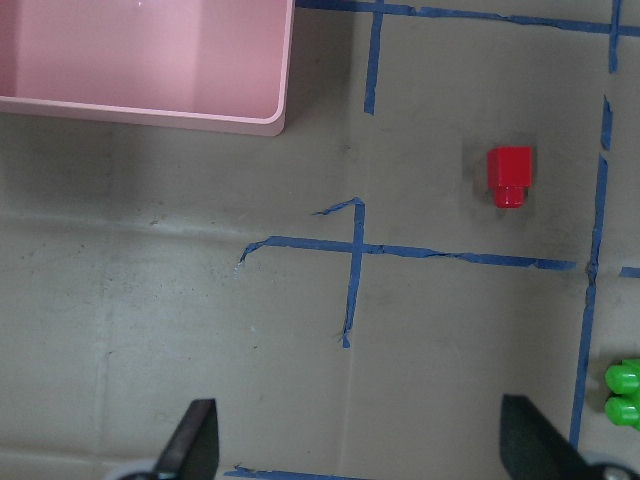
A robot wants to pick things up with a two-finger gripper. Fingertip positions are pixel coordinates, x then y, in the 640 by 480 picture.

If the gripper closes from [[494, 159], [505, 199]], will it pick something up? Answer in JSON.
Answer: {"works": false, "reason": "too_narrow"}

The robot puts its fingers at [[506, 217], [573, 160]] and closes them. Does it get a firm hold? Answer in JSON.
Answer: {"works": false, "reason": "slips"}

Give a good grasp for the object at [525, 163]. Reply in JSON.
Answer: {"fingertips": [[473, 204], [539, 146]]}

